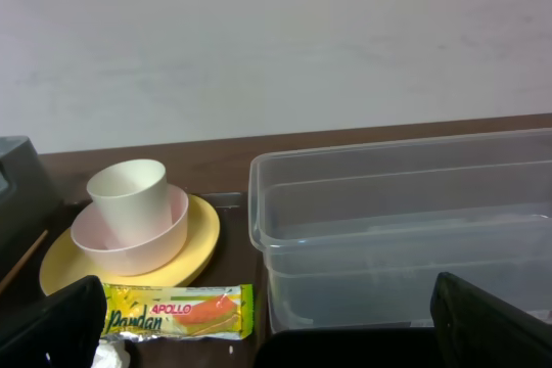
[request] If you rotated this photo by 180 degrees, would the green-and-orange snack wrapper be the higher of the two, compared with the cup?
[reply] yes
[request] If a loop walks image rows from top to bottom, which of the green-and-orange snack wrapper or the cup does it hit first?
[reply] the cup
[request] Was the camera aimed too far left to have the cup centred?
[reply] no
